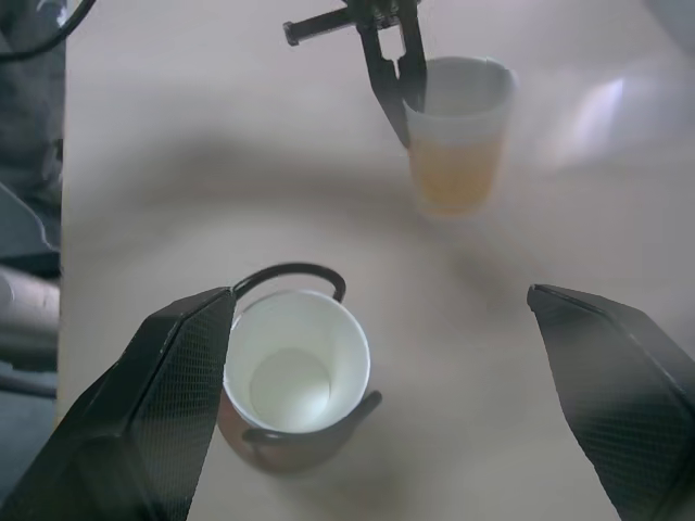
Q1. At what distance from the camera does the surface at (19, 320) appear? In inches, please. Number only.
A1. 17.8

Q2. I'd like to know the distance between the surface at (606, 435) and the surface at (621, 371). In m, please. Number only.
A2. 0.013

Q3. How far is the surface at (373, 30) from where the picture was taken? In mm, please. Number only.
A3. 243

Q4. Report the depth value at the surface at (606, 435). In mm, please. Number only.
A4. 74

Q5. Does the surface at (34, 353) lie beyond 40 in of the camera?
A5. nope

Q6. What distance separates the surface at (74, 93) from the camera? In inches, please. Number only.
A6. 15.8

